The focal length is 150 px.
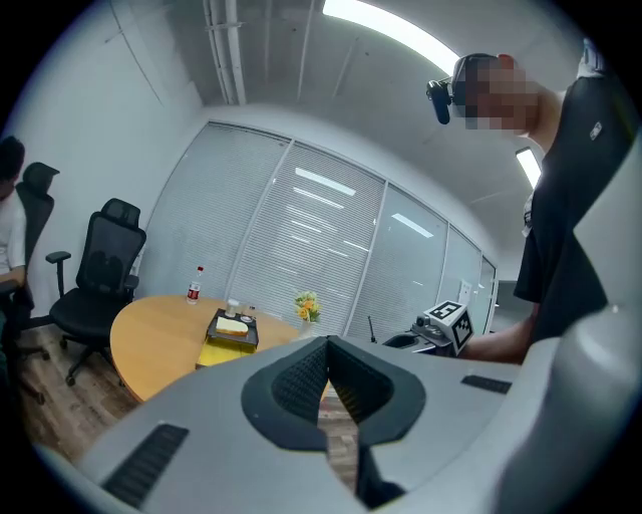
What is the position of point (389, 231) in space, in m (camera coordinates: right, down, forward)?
(0.697, -0.276, 1.499)

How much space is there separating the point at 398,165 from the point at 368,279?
1481 millimetres

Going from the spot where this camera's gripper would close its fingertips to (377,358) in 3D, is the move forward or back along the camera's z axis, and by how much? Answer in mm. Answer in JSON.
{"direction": "back", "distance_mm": 36}

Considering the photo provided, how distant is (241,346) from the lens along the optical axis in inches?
21.20

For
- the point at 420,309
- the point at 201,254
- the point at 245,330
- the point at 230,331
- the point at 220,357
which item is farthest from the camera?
the point at 420,309

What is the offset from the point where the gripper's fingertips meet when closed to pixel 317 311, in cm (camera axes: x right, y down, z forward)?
(-3.3, 19.2, 55.5)

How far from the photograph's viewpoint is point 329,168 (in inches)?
55.58

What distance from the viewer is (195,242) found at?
110.9 cm

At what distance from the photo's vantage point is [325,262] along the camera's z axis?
1331mm

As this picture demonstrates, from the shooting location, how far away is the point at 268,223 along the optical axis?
1255mm

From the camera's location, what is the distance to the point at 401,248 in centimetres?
151.6

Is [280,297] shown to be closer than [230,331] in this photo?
No

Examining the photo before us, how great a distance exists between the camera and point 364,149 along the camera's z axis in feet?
5.006

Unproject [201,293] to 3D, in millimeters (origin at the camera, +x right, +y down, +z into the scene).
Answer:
(-1060, 313, 1092)

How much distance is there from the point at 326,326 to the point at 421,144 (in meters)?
2.665

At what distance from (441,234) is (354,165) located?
141.5cm

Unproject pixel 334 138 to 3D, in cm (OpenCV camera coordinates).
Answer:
(13.0, -136.0, 145.5)

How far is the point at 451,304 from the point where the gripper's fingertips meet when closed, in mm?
277

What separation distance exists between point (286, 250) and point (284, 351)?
1.229 meters

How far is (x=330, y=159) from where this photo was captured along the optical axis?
4.674ft

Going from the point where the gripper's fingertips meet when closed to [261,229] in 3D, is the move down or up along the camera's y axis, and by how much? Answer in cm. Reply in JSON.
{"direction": "up", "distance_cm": 29.7}

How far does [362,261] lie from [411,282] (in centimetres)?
65.4

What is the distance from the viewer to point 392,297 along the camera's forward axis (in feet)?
4.769

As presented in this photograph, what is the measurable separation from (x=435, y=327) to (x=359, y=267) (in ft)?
3.891

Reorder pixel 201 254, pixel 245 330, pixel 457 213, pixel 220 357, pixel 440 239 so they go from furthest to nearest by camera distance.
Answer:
pixel 457 213, pixel 440 239, pixel 201 254, pixel 245 330, pixel 220 357

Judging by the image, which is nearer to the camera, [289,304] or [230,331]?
[230,331]

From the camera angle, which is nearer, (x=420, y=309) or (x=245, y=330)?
(x=245, y=330)
